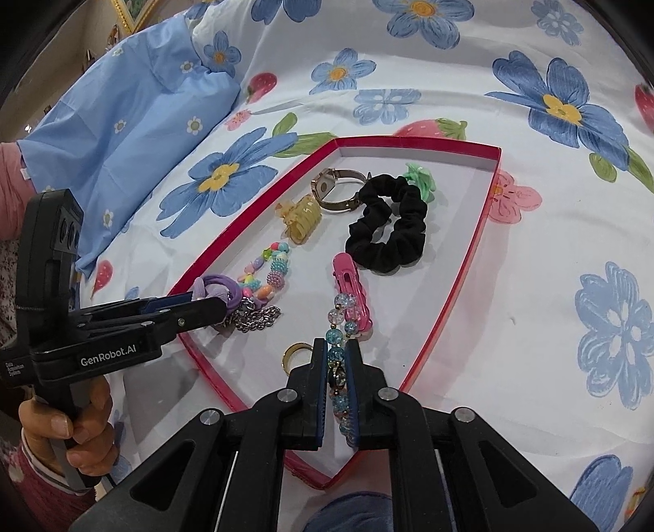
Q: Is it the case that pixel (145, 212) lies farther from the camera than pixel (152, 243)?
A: Yes.
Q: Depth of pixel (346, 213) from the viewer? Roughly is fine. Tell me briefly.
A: 227 millimetres, roughly.
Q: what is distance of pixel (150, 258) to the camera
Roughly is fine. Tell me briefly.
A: 287 millimetres, roughly.
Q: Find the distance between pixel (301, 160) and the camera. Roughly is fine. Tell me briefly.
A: Close to 316 millimetres.
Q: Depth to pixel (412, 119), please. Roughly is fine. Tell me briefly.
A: Roughly 295 millimetres from the viewpoint.
